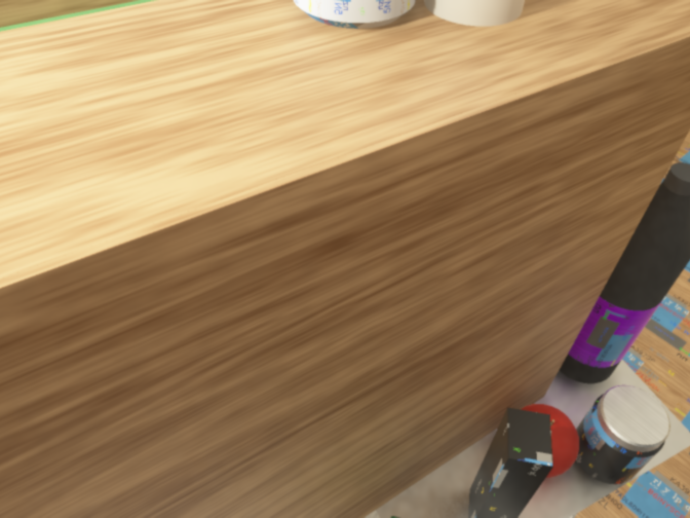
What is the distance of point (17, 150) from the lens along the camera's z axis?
0.759 feet

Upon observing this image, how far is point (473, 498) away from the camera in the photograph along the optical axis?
0.576m

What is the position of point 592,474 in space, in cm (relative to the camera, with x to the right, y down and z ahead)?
(28.0, 24.3, 61.3)

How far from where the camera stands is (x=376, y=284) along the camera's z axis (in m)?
0.303

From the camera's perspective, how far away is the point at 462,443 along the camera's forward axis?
620mm

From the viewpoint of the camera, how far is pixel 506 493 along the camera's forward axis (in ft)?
1.609

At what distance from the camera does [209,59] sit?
0.935ft

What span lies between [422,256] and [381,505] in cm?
39.5

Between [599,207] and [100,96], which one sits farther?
[599,207]

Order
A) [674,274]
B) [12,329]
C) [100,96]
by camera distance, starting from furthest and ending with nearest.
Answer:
[674,274] > [100,96] > [12,329]

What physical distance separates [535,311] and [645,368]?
157.1cm

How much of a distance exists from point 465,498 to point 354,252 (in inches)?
17.63

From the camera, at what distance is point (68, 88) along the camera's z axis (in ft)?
0.866

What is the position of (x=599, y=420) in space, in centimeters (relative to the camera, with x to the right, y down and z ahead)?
(27.1, 17.2, 57.7)

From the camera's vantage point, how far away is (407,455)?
536 mm

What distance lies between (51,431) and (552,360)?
509 mm

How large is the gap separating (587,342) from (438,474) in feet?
0.775

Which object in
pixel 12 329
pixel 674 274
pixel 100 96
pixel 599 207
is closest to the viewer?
pixel 12 329

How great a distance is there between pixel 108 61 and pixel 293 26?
99mm

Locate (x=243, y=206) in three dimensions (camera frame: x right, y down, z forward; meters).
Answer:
(-0.039, -0.020, 0.215)

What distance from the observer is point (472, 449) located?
0.645 m

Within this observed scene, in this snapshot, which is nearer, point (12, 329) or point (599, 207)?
point (12, 329)
